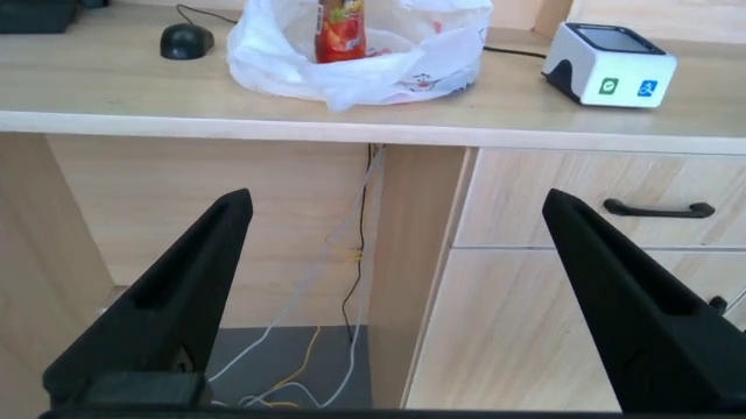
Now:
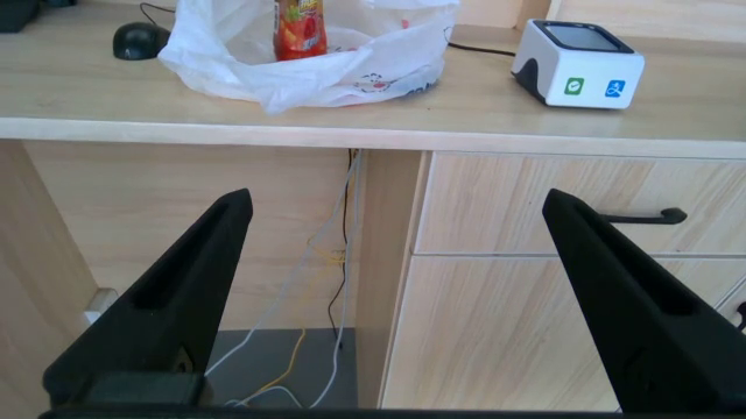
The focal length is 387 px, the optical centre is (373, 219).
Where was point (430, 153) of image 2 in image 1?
[476, 149]
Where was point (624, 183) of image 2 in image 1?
[656, 178]
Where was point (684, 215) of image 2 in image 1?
[712, 210]
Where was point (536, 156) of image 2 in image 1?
[576, 152]
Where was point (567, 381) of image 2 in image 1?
[588, 373]
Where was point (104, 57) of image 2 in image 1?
[150, 57]
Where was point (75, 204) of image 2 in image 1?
[97, 202]
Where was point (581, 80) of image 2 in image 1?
[615, 81]
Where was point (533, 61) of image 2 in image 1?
[566, 62]
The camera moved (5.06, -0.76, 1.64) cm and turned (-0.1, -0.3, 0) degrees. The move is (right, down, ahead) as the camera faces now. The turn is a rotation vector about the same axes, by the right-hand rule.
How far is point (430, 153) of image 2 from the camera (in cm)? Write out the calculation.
Same point in image 1: (476, 149)
Lens distortion: small
Corrected for the turn = (476, 149) rotated by (0.1, 0.3, 0) degrees = (478, 148)
Shift in x = 478 − 430 = 48 px
Pixels from centre = 478 − 373 = 105 px
Depth = (focal length × move right − pixels from centre × move ahead) ÷ shift = (387 × 5.06 − 105 × 1.64) ÷ 48 = (1958.22 − 172.2) ÷ 48 = 1786.02 ÷ 48 = 37.2 cm
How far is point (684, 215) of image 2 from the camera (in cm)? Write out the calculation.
Same point in image 1: (712, 210)
Lens distortion: small
Corrected for the turn = (712, 210) rotated by (0.1, 0.3, 0) degrees = (716, 209)
Shift in x = 716 − 684 = 32 px
Pixels from centre = 716 − 373 = 343 px
Depth = (focal length × move right − pixels from centre × move ahead) ÷ shift = (387 × 5.06 − 343 × 1.64) ÷ 32 = (1958.22 − 562.52) ÷ 32 = 1395.7 ÷ 32 = 43.6 cm
